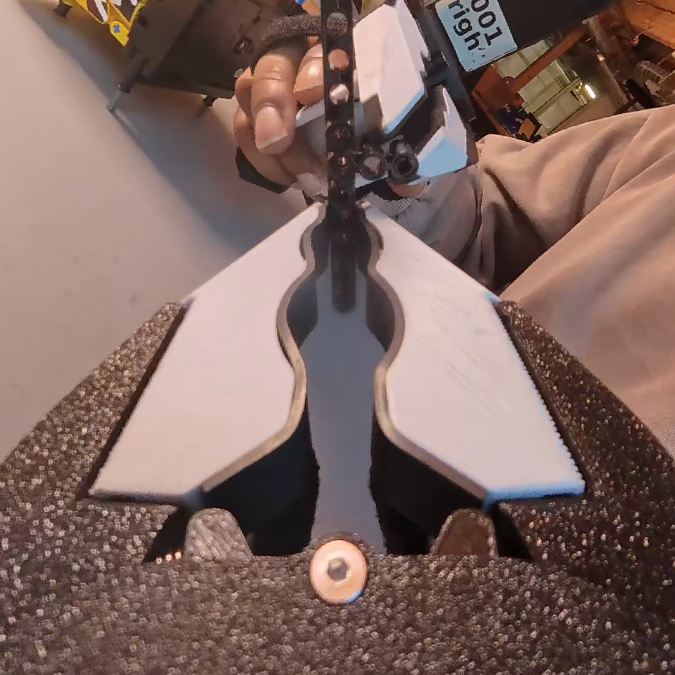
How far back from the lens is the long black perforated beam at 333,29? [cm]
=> ~10.2 centimeters
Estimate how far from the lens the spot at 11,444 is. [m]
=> ~0.149 meters
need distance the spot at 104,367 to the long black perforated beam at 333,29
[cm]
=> ~8.5 centimeters
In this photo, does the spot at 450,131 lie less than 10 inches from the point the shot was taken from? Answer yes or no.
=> yes
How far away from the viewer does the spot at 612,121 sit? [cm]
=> ~38.7 centimeters
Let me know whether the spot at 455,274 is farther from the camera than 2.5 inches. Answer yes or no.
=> yes
